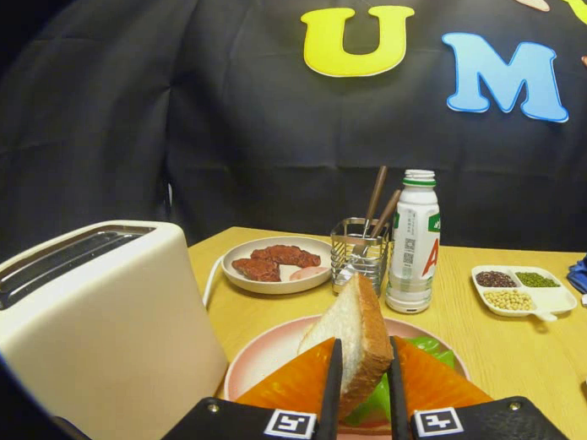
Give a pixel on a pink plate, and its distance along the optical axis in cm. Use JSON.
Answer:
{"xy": [258, 356], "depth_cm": 22.8}

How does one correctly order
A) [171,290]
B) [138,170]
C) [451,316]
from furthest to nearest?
[138,170], [451,316], [171,290]

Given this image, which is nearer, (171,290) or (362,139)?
(171,290)

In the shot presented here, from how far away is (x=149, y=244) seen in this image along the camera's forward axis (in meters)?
0.16

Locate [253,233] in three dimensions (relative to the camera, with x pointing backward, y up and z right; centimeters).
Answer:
(-72.1, -3.9, -10.5)

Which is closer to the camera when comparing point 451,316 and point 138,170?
point 451,316

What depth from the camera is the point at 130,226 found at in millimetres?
190

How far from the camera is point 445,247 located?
546 millimetres

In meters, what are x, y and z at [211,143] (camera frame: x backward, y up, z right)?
(-0.787, 0.261, -0.258)

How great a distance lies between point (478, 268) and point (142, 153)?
3.152 feet

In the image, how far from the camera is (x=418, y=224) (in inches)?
11.65

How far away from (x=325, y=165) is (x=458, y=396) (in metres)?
0.66

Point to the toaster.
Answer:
[97,322]

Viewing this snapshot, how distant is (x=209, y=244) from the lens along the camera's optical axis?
636mm

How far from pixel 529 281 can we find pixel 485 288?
9.6 cm

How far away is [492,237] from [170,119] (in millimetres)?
1075

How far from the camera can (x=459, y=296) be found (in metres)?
0.35

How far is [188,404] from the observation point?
0.15m

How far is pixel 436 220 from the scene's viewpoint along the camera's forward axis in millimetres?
295
